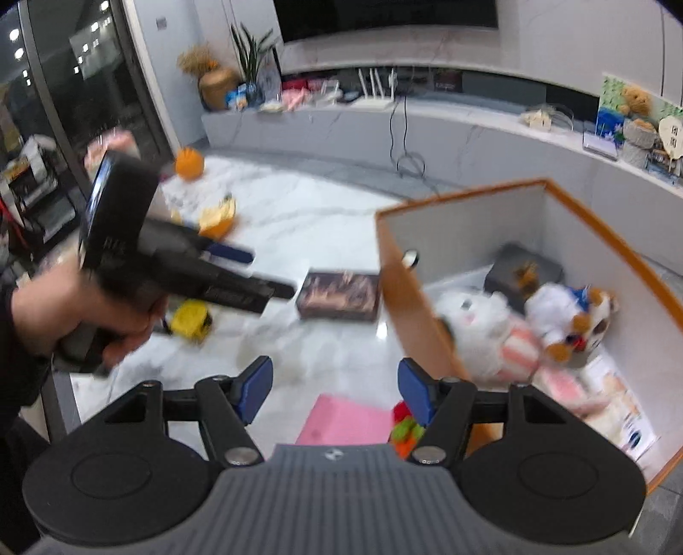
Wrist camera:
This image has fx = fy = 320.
The depth of point (168,328) is 37.7 cm.
Between point (270,148) and point (74,362), the one lying at greater depth is point (270,148).
Looking through the camera, point (446,151) is about 119.9 cm away.
Point (168,328) and point (604,262) sit about 51.4 cm from each other.
In the depth comparison of point (604,262) and point (454,130), the closer one is point (604,262).
